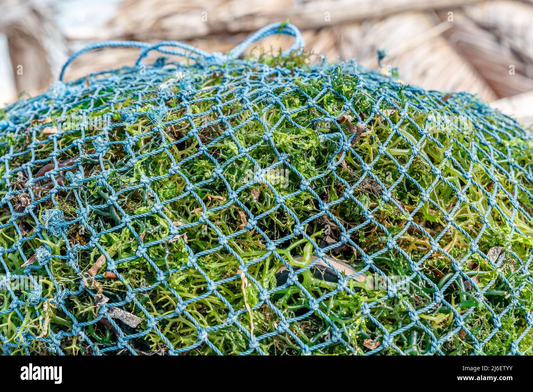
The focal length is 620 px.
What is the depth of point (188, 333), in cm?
36.3
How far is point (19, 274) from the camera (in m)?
0.380
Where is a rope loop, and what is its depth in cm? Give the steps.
Pixel: (197, 51)
Opposite edges: (63, 64), (302, 39)
Size in pixels = √((302 - 63)² + (64 - 39)²) = 240 px
Real size ≈ 20.2 cm
Depth = focal length × real size / size in pixels = 620 × 20.2 / 240 = 52.2 cm
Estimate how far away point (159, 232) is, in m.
0.366
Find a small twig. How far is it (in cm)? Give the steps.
Pixel: (245, 301)
Opposite edges: (239, 269), (252, 336)
Size in pixels = √((252 - 239)² + (336 - 269)²) = 68 px
Real size ≈ 4.0 cm
Depth = focal length × real size / size in pixels = 620 × 4.0 / 68 = 36.5 cm
